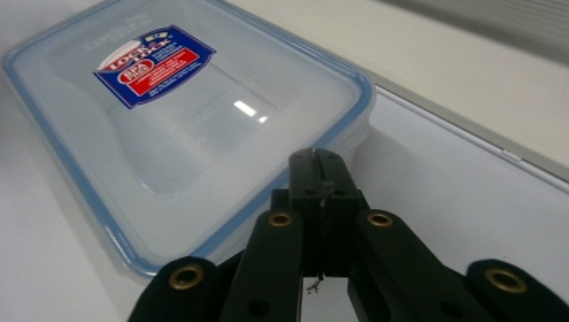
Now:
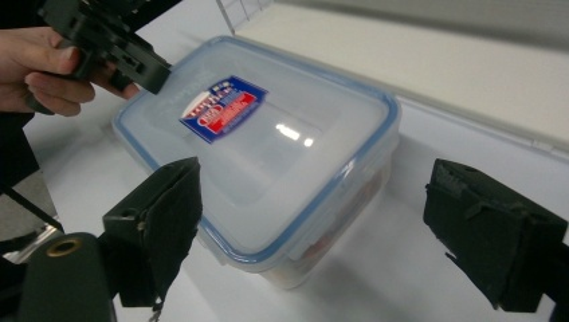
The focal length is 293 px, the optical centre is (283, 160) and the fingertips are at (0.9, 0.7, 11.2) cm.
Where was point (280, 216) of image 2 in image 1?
[213, 212]
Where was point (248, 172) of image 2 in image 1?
[175, 152]
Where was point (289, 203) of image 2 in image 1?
[227, 195]
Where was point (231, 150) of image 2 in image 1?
[156, 121]
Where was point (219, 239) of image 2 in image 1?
[121, 242]
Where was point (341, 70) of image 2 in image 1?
[310, 42]
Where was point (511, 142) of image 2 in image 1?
[482, 148]
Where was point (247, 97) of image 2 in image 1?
[187, 54]
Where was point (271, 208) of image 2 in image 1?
[202, 201]
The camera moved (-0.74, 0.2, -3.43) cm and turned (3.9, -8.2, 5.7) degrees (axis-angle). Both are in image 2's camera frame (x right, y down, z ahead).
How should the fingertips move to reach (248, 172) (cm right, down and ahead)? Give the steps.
In image 1: (175, 152)
Lens distortion: small
Without the rotation = (175, 152) rotated by (-3.9, 8.2, -5.7) degrees = (221, 180)
Parallax in x = 221 - 248 = -27 px
Pixels from centre = 221 - 283 = -62 px
Depth = (focal length × move right - pixels from centre × move ahead) / parallax = (293 × (-0.74) - (-62) × (-3.43)) / (-27) = (-216.82 - 212.66) / (-27) = -429.48 / (-27) = 15.9 cm
Right of the camera = (x - centre x) × depth / focal length = (248 - 283) × 15.9 / 293 = -1.9 cm
Down from the camera = (y - centre y) × depth / focal length = (172 - 160) × 15.9 / 293 = 0.7 cm
From the fingertips = (right, down, depth) - fingertips = (-1.9, 0.7, 15.9) - (0.9, 0.7, 11.2) = (-2.8, 0.0, 4.7) cm
If I closed now, would that point be between the fingertips? no
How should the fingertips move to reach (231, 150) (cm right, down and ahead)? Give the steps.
In image 1: (156, 121)
Lens distortion: small
Without the rotation = (156, 121) rotated by (-3.9, 8.2, -5.7) degrees = (202, 153)
Parallax in x = 202 - 231 = -29 px
Pixels from centre = 202 - 283 = -81 px
Depth = (focal length × move right - pixels from centre × move ahead) / parallax = (293 × (-0.74) - (-81) × (-3.43)) / (-29) = (-216.82 - 277.83) / (-29) = -494.65 / (-29) = 17.1 cm
Right of the camera = (x - centre x) × depth / focal length = (231 - 283) × 17.1 / 293 = -3.0 cm
Down from the camera = (y - centre y) × depth / focal length = (150 - 160) × 17.1 / 293 = -0.6 cm
From the fingertips = (right, down, depth) - fingertips = (-3.0, -0.6, 17.1) - (0.9, 0.7, 11.2) = (-3.9, -1.3, 5.9) cm
If I closed now, would that point be between the fingertips? no
